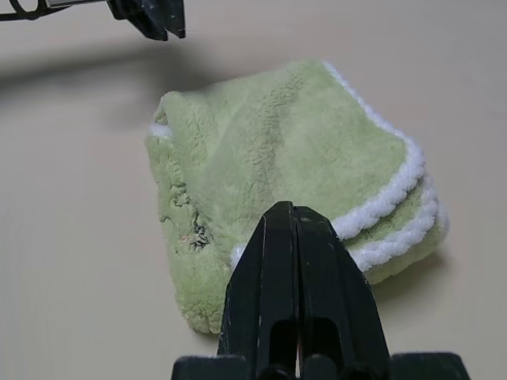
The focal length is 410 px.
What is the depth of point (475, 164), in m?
0.28
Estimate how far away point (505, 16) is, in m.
0.50
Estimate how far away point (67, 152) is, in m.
0.28
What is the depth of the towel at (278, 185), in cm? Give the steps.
Physical size ≈ 13.7 cm
Edges: (162, 222), (416, 143)
Size in pixels = √((416 − 162)² + (222 − 143)²) = 266 px
Distance from the camera = focal length × physical size ÷ size in pixels = 410 × 13.7 ÷ 266 = 21.1 cm
